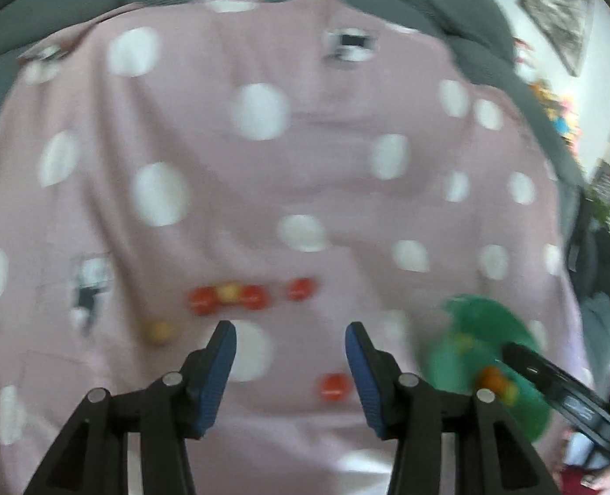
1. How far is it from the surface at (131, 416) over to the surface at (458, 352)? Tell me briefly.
About 14 in apart.
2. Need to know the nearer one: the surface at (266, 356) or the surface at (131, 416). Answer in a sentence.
The closer one is the surface at (131, 416).
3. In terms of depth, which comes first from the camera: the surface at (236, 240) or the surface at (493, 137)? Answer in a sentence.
I'd say the surface at (236, 240).
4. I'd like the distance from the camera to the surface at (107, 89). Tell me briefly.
Looks like 8 in.
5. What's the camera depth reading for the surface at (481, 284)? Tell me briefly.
Estimated at 17 in.
